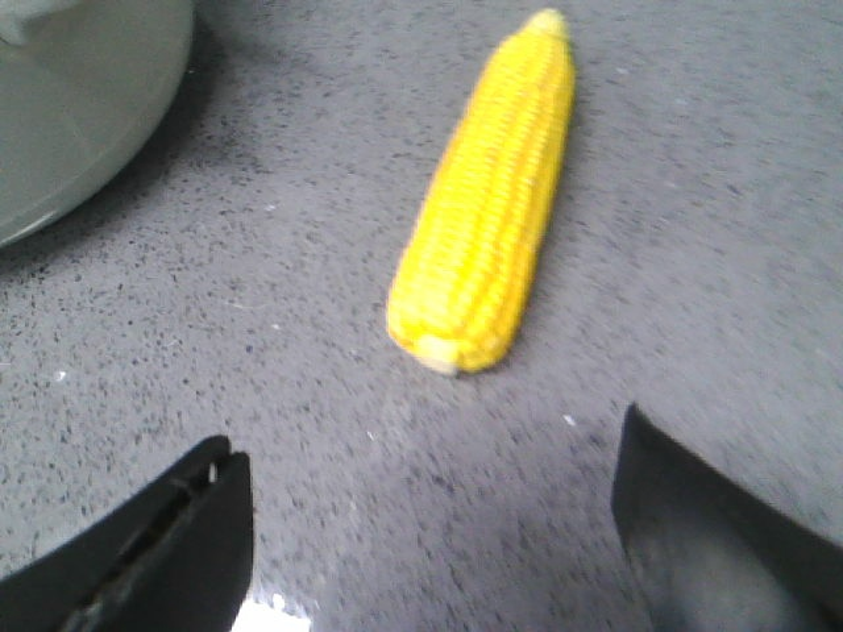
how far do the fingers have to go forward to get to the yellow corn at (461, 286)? Approximately 0.125 meters.
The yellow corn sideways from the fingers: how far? It's 0.012 meters to the right.
